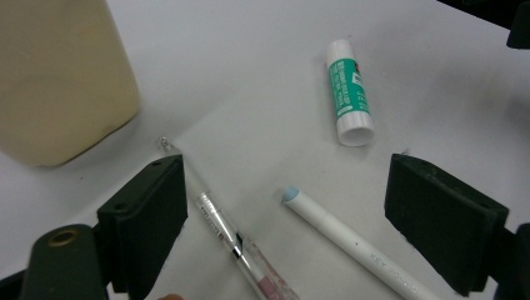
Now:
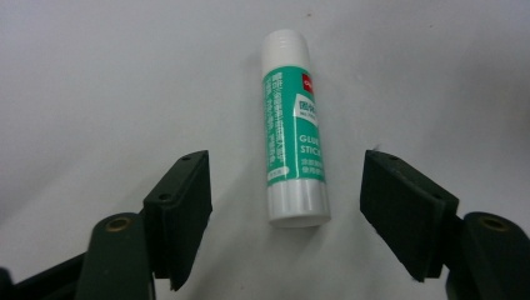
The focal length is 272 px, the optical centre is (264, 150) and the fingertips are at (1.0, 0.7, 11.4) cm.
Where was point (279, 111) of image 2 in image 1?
[343, 80]
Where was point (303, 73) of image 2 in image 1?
[355, 63]
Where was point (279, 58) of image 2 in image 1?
[339, 54]
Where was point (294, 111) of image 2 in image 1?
[352, 80]
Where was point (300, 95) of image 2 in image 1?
[355, 73]
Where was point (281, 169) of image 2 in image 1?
[348, 106]
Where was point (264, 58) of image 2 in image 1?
[328, 55]
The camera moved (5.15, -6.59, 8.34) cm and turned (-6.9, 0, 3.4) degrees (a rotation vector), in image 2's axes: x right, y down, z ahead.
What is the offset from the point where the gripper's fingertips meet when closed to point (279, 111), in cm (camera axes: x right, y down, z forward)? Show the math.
Same point in image 1: (343, 80)
Lens distortion: small
Corrected for the turn = (343, 80) rotated by (6.9, 0, -3.4) degrees = (341, 39)
Disparity in y = 39 − 111 = -72 px
Pixels from centre = 39 − 150 = -111 px
Depth = (focal length × move down − pixels from centre × move ahead) / disparity = (272 × (-6.59) − (-111) × 8.34) / (-72) = (-1792.48 − (-925.74)) / (-72) = -866.74 / (-72) = 12.0 cm
Right of the camera = (x − centre x) × depth / focal length = (279 − 264) × 12.0 / 272 = 0.7 cm
Down from the camera = (y − centre y) × depth / focal length = (111 − 150) × 12.0 / 272 = -1.7 cm
Offset = (right, down, depth) − fingertips = (0.7, -1.7, 12.0) − (1.0, 0.7, 11.4) = (-0.3, -2.4, 0.6) cm
If I closed now, would that point be between the fingertips? no
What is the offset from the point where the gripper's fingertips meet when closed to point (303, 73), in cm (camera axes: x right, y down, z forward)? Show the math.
Same point in image 1: (355, 63)
Lens distortion: small
Corrected for the turn = (355, 63) rotated by (6.9, 0, -3.4) degrees = (353, 20)
Disparity in y = 20 − 73 = -53 px
Pixels from centre = 20 − 150 = -130 px
Depth = (focal length × move down − pixels from centre × move ahead) / disparity = (272 × (-6.59) − (-130) × 8.34) / (-53) = (-1792.48 − (-1084.2)) / (-53) = -708.28 / (-53) = 13.4 cm
Right of the camera = (x − centre x) × depth / focal length = (303 − 264) × 13.4 / 272 = 1.9 cm
Down from the camera = (y − centre y) × depth / focal length = (73 − 150) × 13.4 / 272 = -3.8 cm
Offset = (right, down, depth) − fingertips = (1.9, -3.8, 13.4) − (1.0, 0.7, 11.4) = (0.9, -4.5, 2.0) cm
If I closed now, would that point be between the fingertips? no
